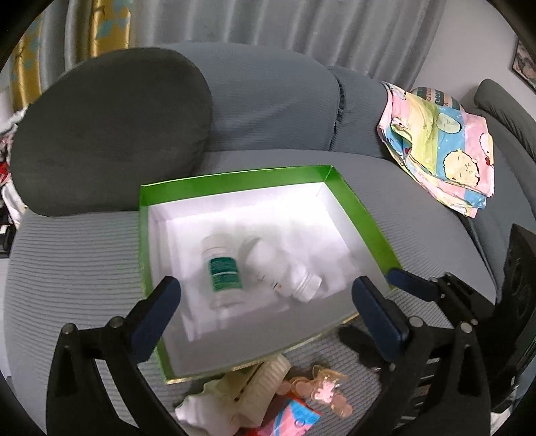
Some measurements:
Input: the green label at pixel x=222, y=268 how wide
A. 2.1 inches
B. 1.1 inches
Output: B
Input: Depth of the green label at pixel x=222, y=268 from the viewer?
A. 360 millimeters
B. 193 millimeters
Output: B
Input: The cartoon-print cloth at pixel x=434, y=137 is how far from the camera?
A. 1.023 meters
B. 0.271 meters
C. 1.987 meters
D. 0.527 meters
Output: D
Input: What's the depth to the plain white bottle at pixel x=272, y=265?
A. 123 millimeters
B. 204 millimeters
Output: B
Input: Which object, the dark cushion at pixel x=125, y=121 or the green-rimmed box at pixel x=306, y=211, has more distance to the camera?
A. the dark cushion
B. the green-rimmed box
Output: B
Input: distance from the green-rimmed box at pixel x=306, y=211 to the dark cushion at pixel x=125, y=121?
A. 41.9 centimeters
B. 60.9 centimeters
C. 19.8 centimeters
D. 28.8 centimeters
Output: D
